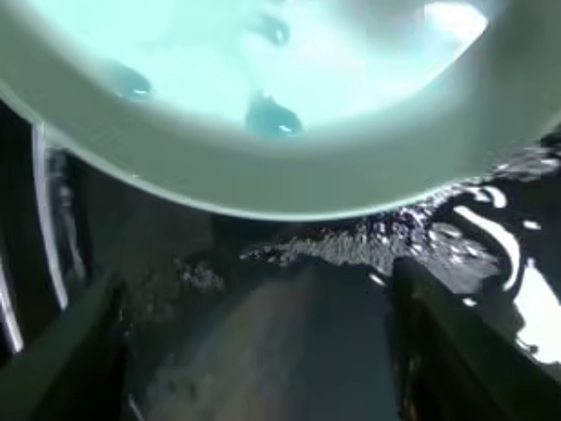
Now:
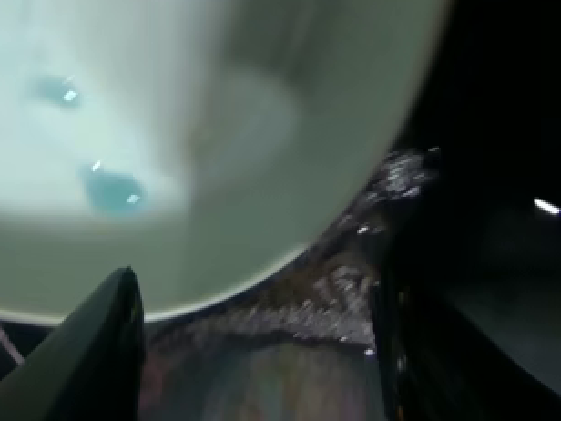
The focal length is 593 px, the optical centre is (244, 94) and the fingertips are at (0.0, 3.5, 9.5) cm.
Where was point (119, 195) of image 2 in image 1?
[274, 122]
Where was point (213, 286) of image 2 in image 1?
[324, 207]
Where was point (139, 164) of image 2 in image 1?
[308, 104]
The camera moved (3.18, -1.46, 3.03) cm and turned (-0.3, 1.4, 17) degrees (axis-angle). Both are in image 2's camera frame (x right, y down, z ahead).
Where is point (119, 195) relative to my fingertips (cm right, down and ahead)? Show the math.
Same point in image 1: (274, 122)
Lens distortion: small
Without the rotation = (274, 122) rotated by (0.3, -1.4, -17) degrees = (266, 111)
Parallax in x = 266 - 119 = 147 px
Pixels from centre = 266 - 244 = 22 px
Depth = (focal length * move right - pixels from centre * move ahead) / parallax = (593 * 3.18 - 22 * 3.03) / 147 = (1885.74 - 66.66) / 147 = 1819.08 / 147 = 12.4 cm
Right of the camera = (x - centre x) * depth / focal length = (119 - 244) * 12.4 / 593 = -2.6 cm
Down from the camera = (y - centre y) * depth / focal length = (195 - 94) * 12.4 / 593 = 2.1 cm
Offset = (right, down, depth) - fingertips = (-2.6, 2.1, 12.4) - (0.0, 3.5, 9.5) = (-2.6, -1.4, 2.9) cm
Between the fingers? no
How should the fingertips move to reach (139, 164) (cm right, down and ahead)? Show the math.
Same point in image 1: (308, 104)
Lens distortion: small
Without the rotation = (308, 104) rotated by (0.3, -1.4, -17) degrees = (293, 84)
Parallax in x = 293 - 139 = 154 px
Pixels from centre = 293 - 244 = 49 px
Depth = (focal length * move right - pixels from centre * move ahead) / parallax = (593 * 3.18 - 49 * 3.03) / 154 = (1885.74 - 148.47) / 154 = 1737.27 / 154 = 11.3 cm
Right of the camera = (x - centre x) * depth / focal length = (139 - 244) * 11.3 / 593 = -2.0 cm
Down from the camera = (y - centre y) * depth / focal length = (164 - 94) * 11.3 / 593 = 1.3 cm
Offset = (right, down, depth) - fingertips = (-2.0, 1.3, 11.3) - (0.0, 3.5, 9.5) = (-2.0, -2.2, 1.8) cm
Between the fingers? no
